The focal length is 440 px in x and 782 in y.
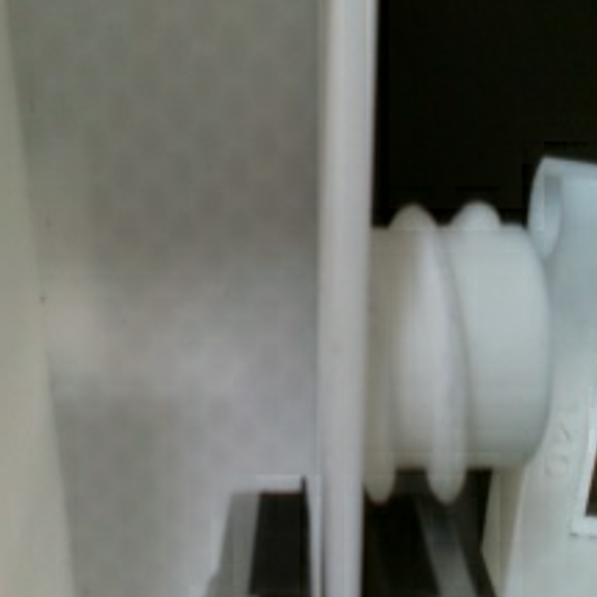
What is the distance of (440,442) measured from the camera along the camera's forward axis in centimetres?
5.6

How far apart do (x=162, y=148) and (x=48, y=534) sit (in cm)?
5.6

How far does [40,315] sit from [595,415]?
0.115 m

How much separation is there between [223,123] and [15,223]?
1.72 inches

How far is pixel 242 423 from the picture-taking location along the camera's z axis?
9.9 centimetres

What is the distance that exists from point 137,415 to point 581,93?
10.1cm

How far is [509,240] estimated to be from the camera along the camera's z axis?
0.200 ft

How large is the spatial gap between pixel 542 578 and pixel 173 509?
0.270 feet

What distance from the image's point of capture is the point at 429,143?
90mm

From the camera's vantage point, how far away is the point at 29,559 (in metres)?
0.095

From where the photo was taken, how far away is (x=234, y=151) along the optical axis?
0.289 feet

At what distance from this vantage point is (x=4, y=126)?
0.283 feet

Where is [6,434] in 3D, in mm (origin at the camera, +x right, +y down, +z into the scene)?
(-58, 15, 89)

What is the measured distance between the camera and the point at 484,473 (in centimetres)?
10.3

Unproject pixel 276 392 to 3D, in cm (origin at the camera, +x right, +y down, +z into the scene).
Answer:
(-0.5, 1.2, 9.8)

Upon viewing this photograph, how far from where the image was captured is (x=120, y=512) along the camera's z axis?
10.3 centimetres

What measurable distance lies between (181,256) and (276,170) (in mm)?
22

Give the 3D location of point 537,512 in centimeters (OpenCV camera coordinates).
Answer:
(5.0, 2.5, 9.1)

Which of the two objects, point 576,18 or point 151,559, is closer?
point 576,18
